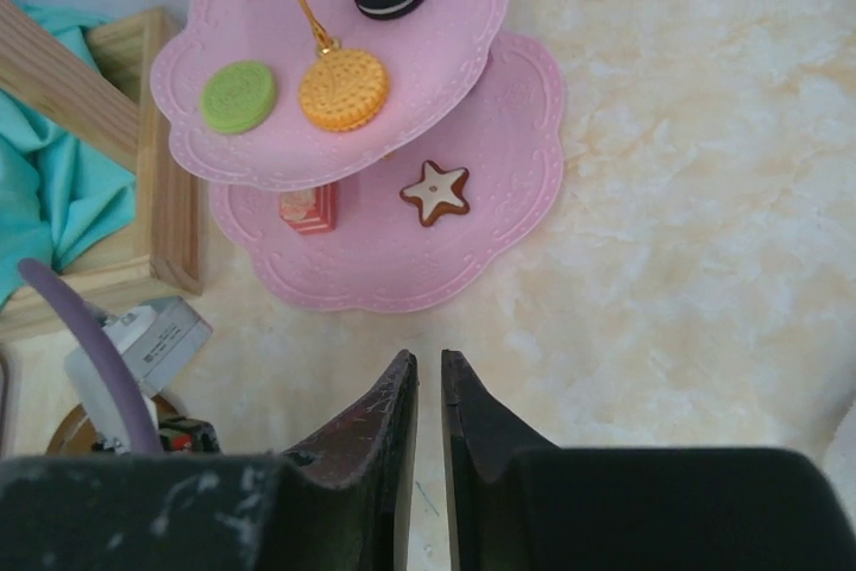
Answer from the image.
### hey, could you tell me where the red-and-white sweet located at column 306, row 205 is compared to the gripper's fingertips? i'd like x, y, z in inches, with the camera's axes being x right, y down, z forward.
(-3.5, -3.0, 7.6)

